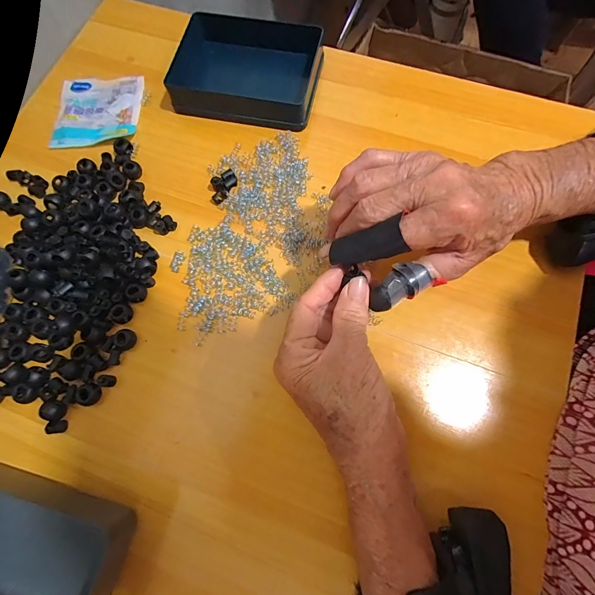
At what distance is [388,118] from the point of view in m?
0.339

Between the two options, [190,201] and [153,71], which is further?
[153,71]

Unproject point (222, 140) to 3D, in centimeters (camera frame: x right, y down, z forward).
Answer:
(-7.9, -16.4, 33.8)

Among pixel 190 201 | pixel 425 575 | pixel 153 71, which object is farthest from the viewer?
pixel 153 71

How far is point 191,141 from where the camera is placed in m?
0.343

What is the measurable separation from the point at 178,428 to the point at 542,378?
0.295 metres

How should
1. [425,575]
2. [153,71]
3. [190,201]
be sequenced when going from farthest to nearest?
[153,71] > [190,201] > [425,575]

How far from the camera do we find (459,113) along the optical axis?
1.115 ft

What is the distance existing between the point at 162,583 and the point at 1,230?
345 millimetres

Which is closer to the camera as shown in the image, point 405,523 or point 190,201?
point 405,523

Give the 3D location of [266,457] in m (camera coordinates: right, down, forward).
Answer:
(-0.024, 0.123, 0.249)

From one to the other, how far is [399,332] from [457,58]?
0.719 m

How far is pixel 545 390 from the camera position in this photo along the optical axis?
256mm

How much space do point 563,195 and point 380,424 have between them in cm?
20.0

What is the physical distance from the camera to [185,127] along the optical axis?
1.141 feet

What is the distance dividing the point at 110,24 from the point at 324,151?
32.3 cm

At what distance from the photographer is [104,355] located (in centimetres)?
27.3

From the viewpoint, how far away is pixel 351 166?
226 millimetres

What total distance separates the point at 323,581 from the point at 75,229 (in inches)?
13.74

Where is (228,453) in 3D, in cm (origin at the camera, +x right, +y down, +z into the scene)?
(-5.4, 12.1, 25.1)

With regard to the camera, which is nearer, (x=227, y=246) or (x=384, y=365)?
(x=384, y=365)

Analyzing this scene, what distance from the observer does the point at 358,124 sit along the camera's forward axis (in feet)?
1.110

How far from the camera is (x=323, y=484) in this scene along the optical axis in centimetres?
24.2
